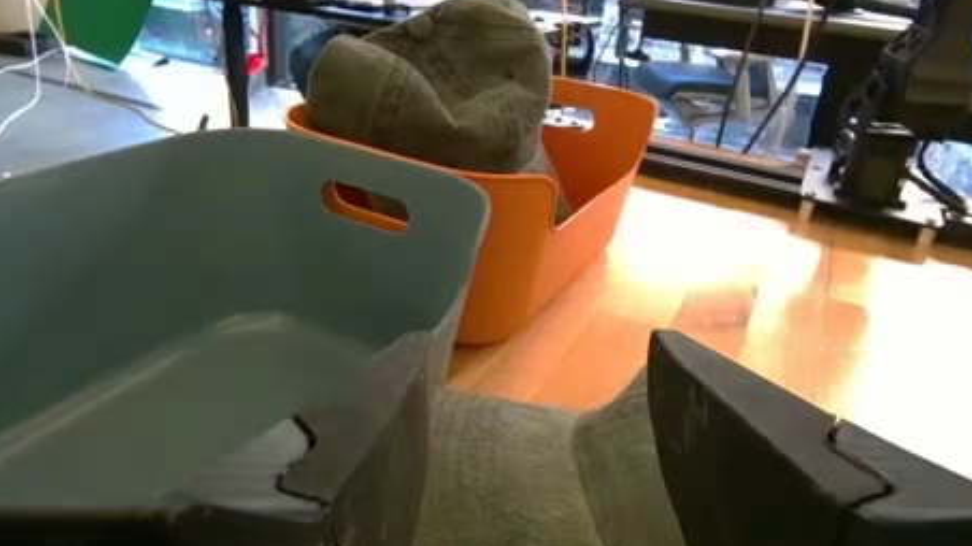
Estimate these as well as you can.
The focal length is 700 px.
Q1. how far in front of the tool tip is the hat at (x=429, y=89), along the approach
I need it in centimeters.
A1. 34.8 centimeters.

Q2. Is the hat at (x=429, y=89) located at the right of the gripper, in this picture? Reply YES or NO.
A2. NO.

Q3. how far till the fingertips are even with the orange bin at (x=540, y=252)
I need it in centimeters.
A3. 29.6 centimeters.

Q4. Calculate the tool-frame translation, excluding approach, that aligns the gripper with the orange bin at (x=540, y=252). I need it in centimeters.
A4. Right: 2.5 centimeters, down: 9.2 centimeters.

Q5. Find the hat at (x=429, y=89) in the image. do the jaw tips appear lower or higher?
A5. Lower.

